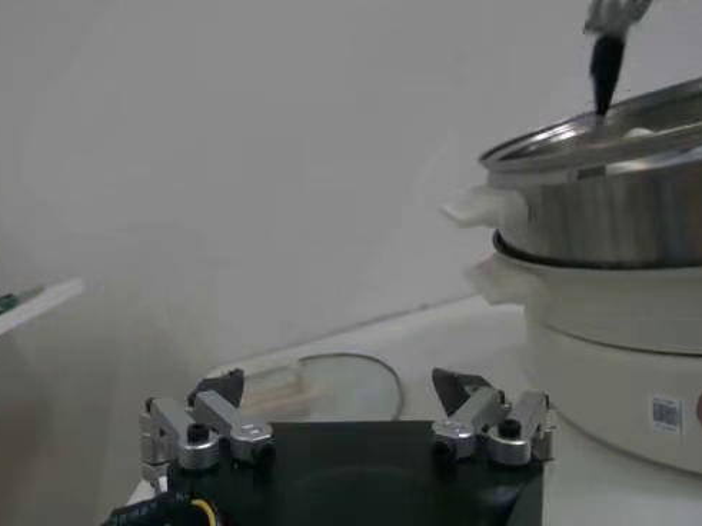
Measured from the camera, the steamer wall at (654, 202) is 0.26 m away.
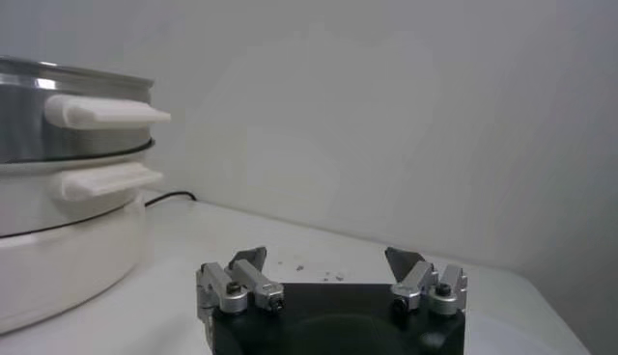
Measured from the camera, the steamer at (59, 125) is 0.24 m away.
